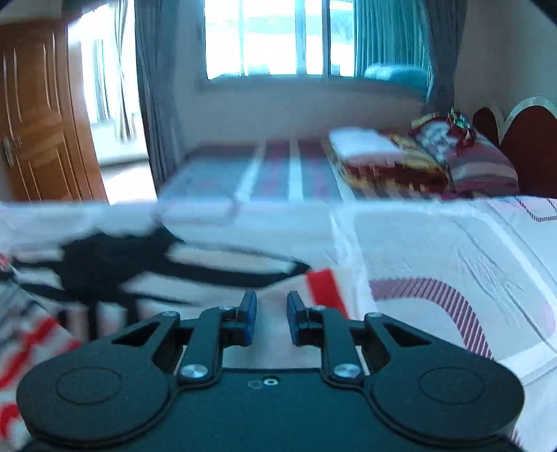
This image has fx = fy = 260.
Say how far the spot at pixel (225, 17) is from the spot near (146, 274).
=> 182.7cm
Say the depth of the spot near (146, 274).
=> 21.7cm
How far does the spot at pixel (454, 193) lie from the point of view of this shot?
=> 99.9cm
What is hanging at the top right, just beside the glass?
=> A grey curtain.
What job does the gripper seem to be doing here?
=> It seems to be handling or folding a piece of fabric on a bed.
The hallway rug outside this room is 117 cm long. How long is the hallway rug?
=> 117 cm
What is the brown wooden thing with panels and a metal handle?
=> It is a wooden door.
